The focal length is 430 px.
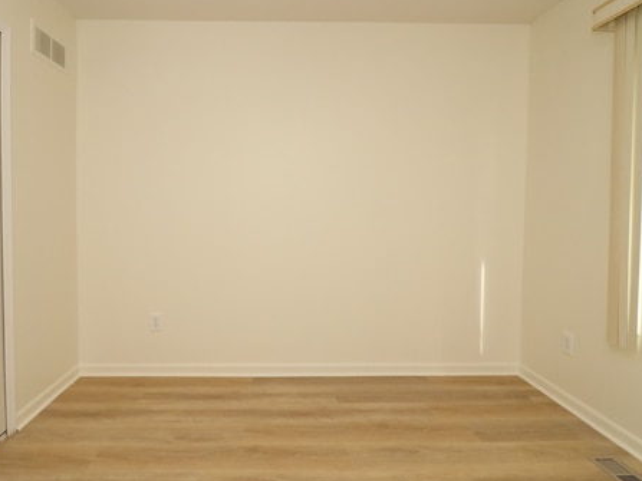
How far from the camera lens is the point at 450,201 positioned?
338 centimetres

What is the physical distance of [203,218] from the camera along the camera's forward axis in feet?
10.4

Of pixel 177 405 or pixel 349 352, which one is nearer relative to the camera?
pixel 177 405

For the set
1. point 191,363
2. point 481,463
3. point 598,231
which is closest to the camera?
point 481,463

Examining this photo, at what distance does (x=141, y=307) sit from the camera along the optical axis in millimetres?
3162

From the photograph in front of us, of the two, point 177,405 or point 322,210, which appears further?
point 322,210

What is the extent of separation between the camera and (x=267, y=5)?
2864mm

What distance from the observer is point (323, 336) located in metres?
3.33

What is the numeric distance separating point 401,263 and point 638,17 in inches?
77.1

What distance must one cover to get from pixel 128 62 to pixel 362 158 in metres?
1.89

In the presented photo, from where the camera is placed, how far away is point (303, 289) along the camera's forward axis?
130 inches

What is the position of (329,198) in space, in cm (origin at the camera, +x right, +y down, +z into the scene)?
(5, -32, 327)

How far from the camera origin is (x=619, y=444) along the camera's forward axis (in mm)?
2512

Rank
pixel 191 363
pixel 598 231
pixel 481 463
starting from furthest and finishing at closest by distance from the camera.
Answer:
pixel 191 363 → pixel 598 231 → pixel 481 463

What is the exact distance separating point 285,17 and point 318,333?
93.0 inches

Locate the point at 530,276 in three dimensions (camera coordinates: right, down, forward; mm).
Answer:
(1545, 263, 3357)

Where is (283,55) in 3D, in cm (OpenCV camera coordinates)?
(-29, -139, 316)

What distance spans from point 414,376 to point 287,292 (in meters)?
1.15

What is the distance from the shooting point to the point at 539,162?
324 centimetres

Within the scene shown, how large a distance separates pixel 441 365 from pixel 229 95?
2.62 meters

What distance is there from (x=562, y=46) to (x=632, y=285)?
1638mm

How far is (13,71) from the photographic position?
7.30 feet

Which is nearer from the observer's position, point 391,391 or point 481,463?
point 481,463
